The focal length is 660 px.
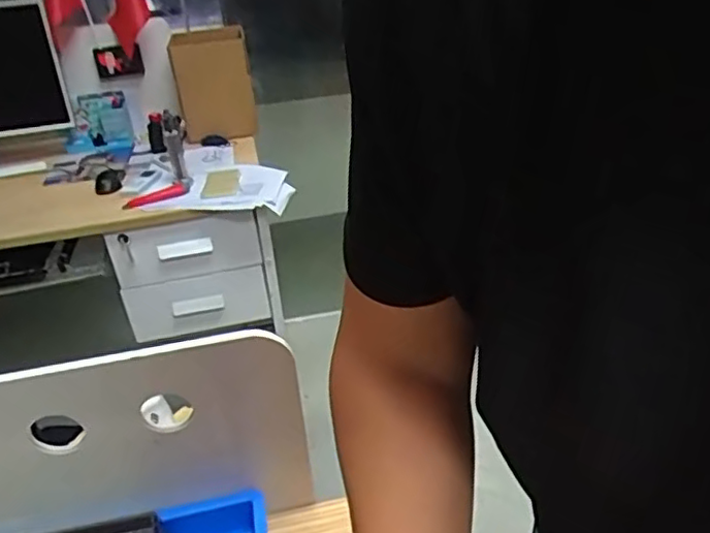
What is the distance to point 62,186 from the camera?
1.569 meters

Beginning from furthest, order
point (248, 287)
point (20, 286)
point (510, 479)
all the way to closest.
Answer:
point (248, 287), point (20, 286), point (510, 479)

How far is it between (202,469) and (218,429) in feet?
0.128

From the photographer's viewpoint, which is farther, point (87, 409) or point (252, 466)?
point (252, 466)

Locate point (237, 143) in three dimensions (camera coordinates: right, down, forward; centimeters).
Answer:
(-29.3, -30.8, 163.9)

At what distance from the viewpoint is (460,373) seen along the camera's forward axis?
1.370 ft

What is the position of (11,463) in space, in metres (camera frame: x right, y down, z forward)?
(-0.295, 0.169, 0.563)

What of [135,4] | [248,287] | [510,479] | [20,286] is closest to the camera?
[510,479]

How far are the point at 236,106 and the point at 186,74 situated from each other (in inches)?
6.41

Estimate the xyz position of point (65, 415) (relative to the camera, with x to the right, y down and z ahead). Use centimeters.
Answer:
(-24.5, 12.6, 55.4)

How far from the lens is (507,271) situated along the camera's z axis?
316mm

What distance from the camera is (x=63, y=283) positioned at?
1.354m

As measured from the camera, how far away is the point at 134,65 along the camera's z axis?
5.980ft

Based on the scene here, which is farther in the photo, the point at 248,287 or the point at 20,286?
the point at 248,287

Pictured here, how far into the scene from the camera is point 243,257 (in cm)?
146.2

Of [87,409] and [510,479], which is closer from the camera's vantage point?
[87,409]

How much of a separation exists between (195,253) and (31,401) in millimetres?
904

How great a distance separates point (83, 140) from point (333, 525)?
139.5 centimetres

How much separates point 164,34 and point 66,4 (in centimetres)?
24.3

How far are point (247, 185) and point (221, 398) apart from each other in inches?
34.31

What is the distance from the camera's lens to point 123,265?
1.401m

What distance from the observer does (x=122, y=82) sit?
5.838 feet

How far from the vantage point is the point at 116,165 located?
1.598 m
